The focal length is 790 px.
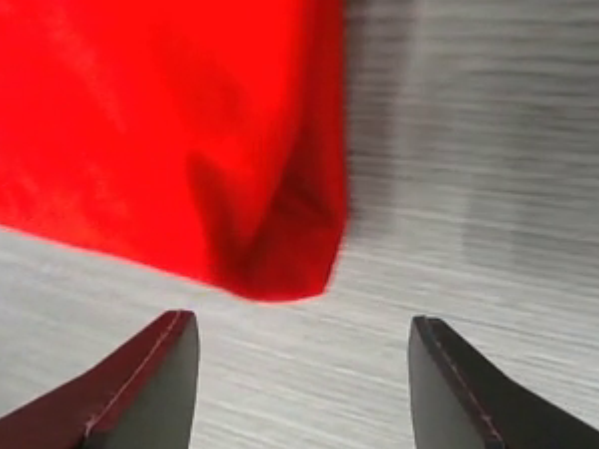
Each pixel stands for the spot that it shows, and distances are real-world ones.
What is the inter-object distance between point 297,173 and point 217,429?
0.391 ft

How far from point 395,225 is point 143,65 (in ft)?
0.206

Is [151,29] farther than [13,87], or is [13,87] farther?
[13,87]

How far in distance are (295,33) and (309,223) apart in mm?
43

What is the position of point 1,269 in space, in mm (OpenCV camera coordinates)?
(-103, 16, 272)

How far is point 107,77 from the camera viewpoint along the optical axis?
16.8 centimetres

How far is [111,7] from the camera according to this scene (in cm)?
15.9

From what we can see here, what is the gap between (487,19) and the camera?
13.6cm

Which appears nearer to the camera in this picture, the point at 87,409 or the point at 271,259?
the point at 87,409

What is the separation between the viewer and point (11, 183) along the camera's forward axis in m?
0.205

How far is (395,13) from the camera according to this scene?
0.144 meters

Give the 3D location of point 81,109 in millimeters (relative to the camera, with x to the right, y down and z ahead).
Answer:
(-49, -26, 178)

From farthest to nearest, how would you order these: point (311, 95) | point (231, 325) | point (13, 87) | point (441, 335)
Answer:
point (231, 325), point (13, 87), point (311, 95), point (441, 335)

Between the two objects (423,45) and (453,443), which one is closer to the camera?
(453,443)

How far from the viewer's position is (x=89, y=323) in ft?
0.847

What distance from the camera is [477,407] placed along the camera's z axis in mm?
94

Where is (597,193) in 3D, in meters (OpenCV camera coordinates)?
(0.054, -0.006, 0.141)

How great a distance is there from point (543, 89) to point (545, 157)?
0.013 meters

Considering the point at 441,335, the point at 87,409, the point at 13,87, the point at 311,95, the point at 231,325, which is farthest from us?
the point at 231,325

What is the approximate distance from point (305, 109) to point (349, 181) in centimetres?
2.4

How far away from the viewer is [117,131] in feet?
0.569

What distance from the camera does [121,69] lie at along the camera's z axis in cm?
16.4

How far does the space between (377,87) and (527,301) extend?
5.4cm
